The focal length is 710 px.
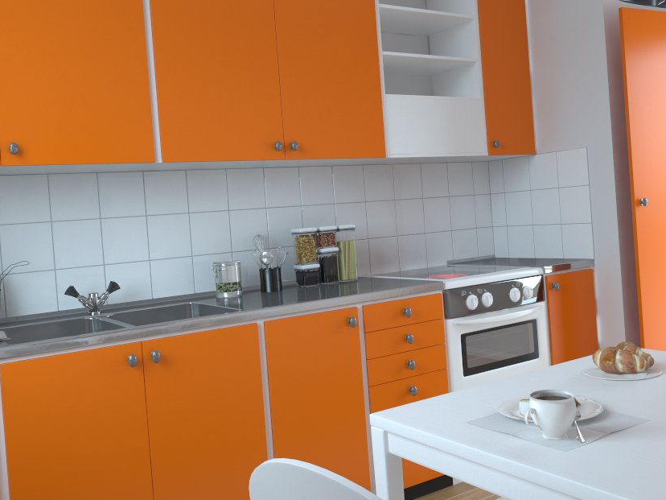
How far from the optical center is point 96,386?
2.21 m

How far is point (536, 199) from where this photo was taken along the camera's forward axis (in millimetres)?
3763

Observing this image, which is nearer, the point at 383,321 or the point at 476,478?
the point at 476,478

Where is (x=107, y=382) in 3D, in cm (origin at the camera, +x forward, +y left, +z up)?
(222, 70, -41)

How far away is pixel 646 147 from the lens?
130 inches

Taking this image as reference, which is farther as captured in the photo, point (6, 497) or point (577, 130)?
point (577, 130)

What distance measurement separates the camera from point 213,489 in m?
2.42

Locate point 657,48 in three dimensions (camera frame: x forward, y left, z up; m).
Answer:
(3.33, -1.54, 0.95)

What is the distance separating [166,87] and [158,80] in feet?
0.13

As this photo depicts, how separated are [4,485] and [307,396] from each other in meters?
1.01

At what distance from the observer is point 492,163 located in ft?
13.1

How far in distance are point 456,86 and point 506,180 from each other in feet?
2.05

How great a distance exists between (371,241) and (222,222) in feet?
2.67

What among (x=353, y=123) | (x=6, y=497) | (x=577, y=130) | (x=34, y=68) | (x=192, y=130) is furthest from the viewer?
(x=577, y=130)

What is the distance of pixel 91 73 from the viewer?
250cm

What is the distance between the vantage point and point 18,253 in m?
2.71

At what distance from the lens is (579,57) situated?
11.3 feet

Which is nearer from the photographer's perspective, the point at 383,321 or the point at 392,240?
the point at 383,321

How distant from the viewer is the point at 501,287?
10.3ft

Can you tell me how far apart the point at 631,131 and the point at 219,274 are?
197 centimetres

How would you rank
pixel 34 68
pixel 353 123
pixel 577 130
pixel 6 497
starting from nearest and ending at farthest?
pixel 6 497, pixel 34 68, pixel 353 123, pixel 577 130

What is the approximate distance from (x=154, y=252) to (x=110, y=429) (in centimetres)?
94

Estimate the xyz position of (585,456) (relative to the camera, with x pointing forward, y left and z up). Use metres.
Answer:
(1.11, -0.39, -0.32)
